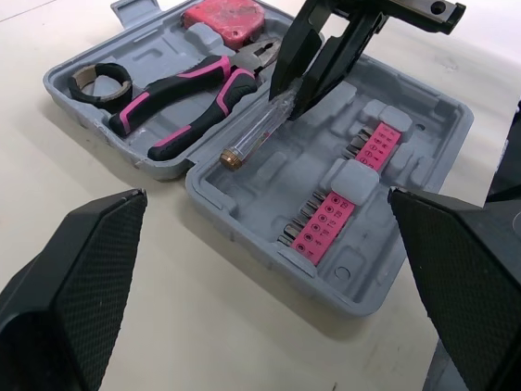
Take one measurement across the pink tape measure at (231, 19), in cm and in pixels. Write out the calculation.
Physical size ≈ 6.1 cm
Endpoints: (196, 3), (260, 32)
Size in pixels = √((260 − 196)² + (32 − 3)²) = 70 px
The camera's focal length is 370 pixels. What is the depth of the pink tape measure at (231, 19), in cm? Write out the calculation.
Depth = focal length × physical size ÷ size in pixels = 370 × 6.1 ÷ 70 = 32.2 cm
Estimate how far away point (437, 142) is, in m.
0.25
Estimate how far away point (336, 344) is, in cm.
17.3
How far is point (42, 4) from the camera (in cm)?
33.0
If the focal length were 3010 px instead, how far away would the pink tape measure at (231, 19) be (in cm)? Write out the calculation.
Depth = focal length × physical size ÷ size in pixels = 3010 × 6.1 ÷ 70 = 262.3 cm
